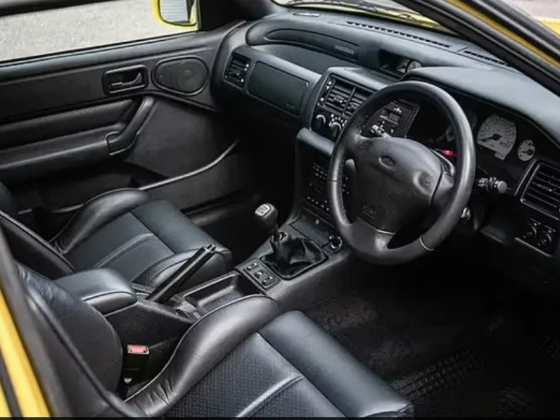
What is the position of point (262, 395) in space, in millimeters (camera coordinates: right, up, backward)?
(-37, -378, -1574)

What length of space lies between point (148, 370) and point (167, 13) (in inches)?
64.2

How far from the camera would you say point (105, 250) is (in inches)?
93.4

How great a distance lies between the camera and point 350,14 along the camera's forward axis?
288 centimetres

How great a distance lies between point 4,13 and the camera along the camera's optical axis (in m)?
1.49

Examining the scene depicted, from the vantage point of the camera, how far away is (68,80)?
103 inches

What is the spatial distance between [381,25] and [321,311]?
39.6 inches

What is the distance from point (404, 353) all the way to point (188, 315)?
74cm

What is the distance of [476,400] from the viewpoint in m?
2.25

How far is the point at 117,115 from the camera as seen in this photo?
2815 mm

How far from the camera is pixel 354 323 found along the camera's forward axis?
2.55m

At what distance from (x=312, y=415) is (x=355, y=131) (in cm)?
80

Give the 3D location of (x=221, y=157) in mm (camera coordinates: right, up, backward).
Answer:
(-231, 208, -3045)

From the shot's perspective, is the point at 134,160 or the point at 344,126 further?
the point at 134,160

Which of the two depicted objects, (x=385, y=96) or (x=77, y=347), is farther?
(x=385, y=96)

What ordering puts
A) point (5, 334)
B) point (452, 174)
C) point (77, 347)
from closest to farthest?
point (5, 334) < point (77, 347) < point (452, 174)

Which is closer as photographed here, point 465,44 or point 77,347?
point 77,347

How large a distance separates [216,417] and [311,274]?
93 cm

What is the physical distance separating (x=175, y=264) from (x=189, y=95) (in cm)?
92

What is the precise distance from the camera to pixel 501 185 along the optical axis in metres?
1.86

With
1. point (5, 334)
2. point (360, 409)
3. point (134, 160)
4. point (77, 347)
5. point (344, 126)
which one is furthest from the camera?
point (134, 160)

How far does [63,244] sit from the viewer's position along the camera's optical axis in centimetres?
243

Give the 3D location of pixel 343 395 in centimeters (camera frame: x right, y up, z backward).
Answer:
(13, -37, -156)
